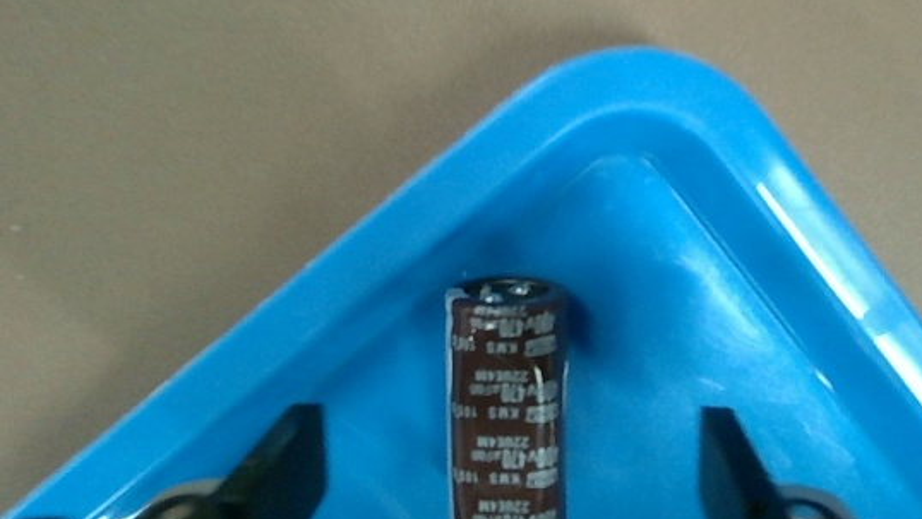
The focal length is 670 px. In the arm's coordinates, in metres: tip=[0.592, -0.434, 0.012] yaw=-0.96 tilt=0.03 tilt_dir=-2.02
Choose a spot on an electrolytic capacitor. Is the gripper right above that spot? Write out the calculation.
Electrolytic capacitor: pixel (509, 418)
Going straight down, the gripper lands at: (512, 444)
Gap right in the picture ~ 0.000 m
Gap up in the picture ~ 0.011 m
Picture right, in the arm's axes = (cos(yaw), sin(yaw)) = (cos(-0.96), sin(-0.96)) = (0.574, -0.819)
Picture up, in the arm's axes = (-sin(yaw), cos(yaw)) = (0.819, 0.574)
Move = gap right * picture right + gap up * picture up = 0.000 * (0.574, -0.819) + 0.011 * (0.819, 0.574) = (0.009, 0.006) m
Target = tip + move = (0.592, -0.434) + (0.009, 0.006) = (0.601, -0.428) m
Length of the move = sqrt(0.009**2 + 0.006**2) = 0.011 m
Lined up (within 0.02 m)? 0.011 < 0.02, so yes
